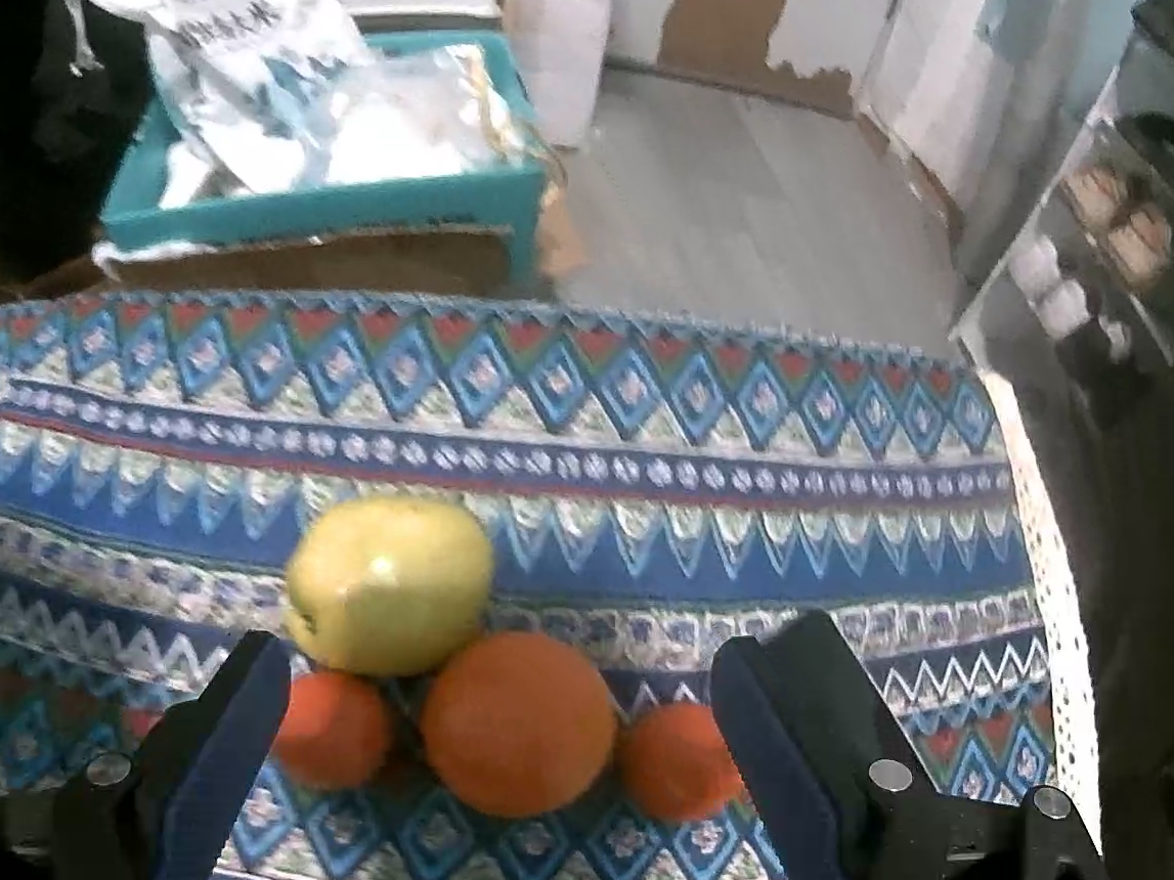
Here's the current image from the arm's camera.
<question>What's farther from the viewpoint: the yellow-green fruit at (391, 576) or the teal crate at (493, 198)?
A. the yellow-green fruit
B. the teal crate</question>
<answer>B.</answer>
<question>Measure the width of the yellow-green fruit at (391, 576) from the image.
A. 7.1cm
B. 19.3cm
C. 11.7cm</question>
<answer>A.</answer>
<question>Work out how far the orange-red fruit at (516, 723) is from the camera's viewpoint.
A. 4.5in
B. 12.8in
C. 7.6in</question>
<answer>C.</answer>
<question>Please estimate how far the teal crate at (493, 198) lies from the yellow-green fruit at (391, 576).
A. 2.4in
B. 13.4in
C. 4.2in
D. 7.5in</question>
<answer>B.</answer>
